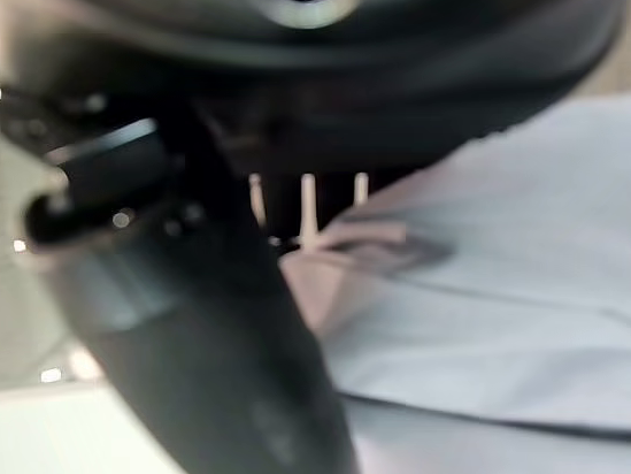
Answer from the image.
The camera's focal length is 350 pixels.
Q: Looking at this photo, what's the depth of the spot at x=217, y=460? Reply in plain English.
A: It's 0.074 m away.
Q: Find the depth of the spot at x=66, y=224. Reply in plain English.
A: Looks like 0.061 m.
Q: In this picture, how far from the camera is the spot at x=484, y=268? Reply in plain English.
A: The spot at x=484, y=268 sits about 0.100 m away.
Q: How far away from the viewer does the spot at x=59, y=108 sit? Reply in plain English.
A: The spot at x=59, y=108 sits about 0.067 m away.
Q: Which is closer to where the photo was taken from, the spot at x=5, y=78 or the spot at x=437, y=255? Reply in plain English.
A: The nearer one is the spot at x=5, y=78.
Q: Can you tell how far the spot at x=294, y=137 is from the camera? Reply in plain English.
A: It's roughly 0.078 m from the lens.
